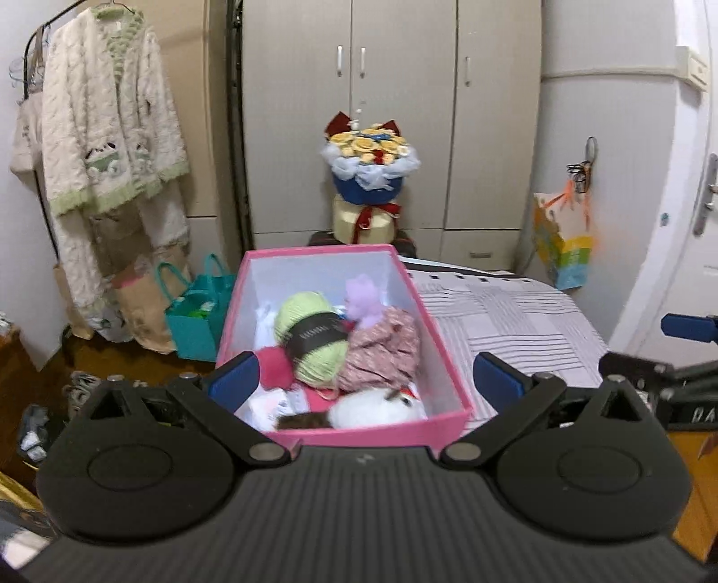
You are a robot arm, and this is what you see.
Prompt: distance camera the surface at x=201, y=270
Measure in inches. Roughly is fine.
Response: around 52 in

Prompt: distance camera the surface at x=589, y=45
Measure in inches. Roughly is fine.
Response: around 26 in

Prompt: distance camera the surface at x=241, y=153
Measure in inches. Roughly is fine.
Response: around 42 in

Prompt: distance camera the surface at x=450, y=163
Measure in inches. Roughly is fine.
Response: around 43 in

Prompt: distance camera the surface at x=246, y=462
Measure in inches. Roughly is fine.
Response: around 2 in

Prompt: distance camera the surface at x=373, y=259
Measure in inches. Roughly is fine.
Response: around 19 in

